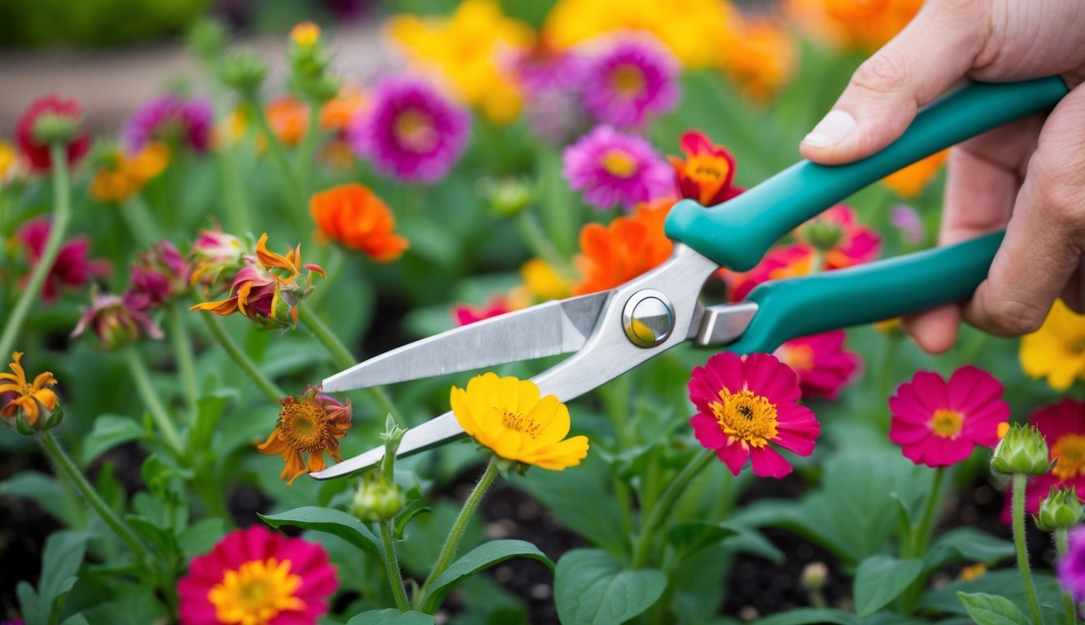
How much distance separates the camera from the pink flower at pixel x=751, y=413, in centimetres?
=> 38.2 centimetres
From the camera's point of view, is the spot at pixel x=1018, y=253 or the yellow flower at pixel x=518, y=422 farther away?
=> the spot at pixel x=1018, y=253
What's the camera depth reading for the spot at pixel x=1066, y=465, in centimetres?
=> 42.4 centimetres
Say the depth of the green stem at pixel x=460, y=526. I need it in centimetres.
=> 38.4 centimetres
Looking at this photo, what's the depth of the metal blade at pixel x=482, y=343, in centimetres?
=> 39.2 centimetres
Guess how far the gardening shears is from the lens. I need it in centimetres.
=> 40.5 centimetres
